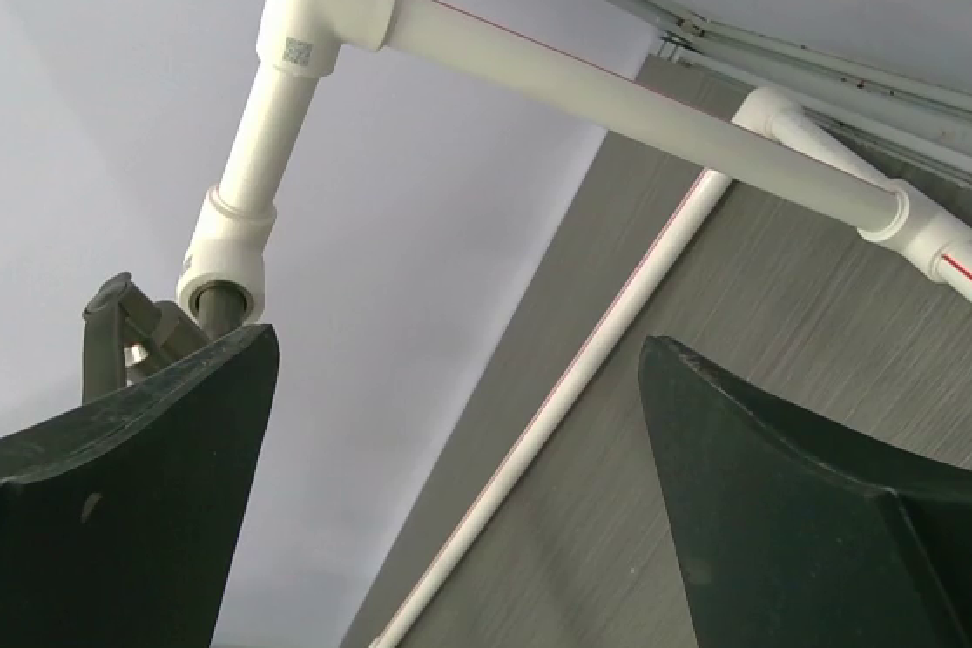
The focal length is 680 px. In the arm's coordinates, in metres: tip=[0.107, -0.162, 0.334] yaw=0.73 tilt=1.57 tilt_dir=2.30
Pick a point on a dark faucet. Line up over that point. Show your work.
Dark faucet: at (119, 328)
Going straight down, the gripper lands: right of the image
Offset right in the image ~ -0.105 m
Offset up in the image ~ 0.049 m
Image right, in the arm's axes = (cos(yaw), sin(yaw)) = (cos(0.73), sin(0.73)) = (0.745, 0.667)
Image up, in the arm's axes = (-sin(yaw), cos(yaw)) = (-0.667, 0.745)
Move = offset right * image right + offset up * image up = -0.105 * (0.745, 0.667) + 0.049 * (-0.667, 0.745) = (-0.111, -0.034) m
New position = tip + move = (0.107, -0.162) + (-0.111, -0.034) = (-0.004, -0.196) m
Length of the move = sqrt((-0.111)**2 + (-0.034)**2) = 0.116 m
Already lined up (within 0.02 m)? 0.116 >= 0.02, so no
